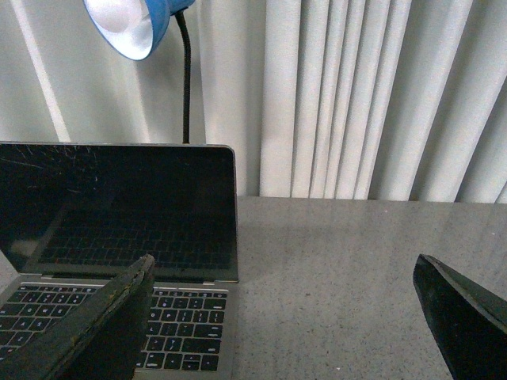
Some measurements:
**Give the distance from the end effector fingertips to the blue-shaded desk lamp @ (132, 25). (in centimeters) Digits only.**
37.4

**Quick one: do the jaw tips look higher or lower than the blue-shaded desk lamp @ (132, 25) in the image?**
lower

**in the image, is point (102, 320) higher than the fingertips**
no

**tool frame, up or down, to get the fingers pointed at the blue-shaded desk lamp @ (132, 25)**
up

